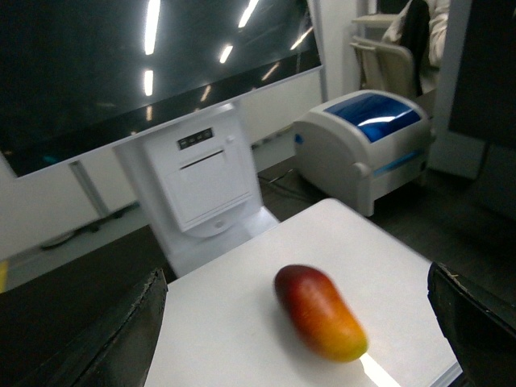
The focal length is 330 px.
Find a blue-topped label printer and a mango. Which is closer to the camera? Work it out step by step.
Blue-topped label printer: pixel (363, 145), depth ≈ 53.4 cm
Mango: pixel (318, 313), depth ≈ 31.1 cm
Compare the depths: 31.1 < 53.4
Closer to the camera: mango
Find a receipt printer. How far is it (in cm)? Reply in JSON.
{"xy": [194, 172], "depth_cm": 43.2}
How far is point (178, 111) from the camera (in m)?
0.36
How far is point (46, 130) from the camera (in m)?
0.30
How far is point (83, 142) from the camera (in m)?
0.32
